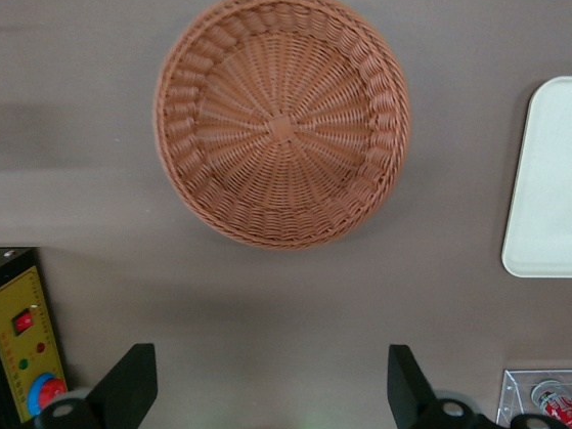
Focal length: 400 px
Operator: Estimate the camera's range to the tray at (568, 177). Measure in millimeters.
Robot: 501 mm.
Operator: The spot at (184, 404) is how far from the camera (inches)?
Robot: 25.7 in.
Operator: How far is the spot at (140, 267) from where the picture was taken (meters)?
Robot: 0.581 m.
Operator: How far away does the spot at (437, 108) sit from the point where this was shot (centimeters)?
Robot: 48.7 cm.
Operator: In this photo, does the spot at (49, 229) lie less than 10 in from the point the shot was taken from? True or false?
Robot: False.
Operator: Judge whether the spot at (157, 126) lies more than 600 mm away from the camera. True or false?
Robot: False.
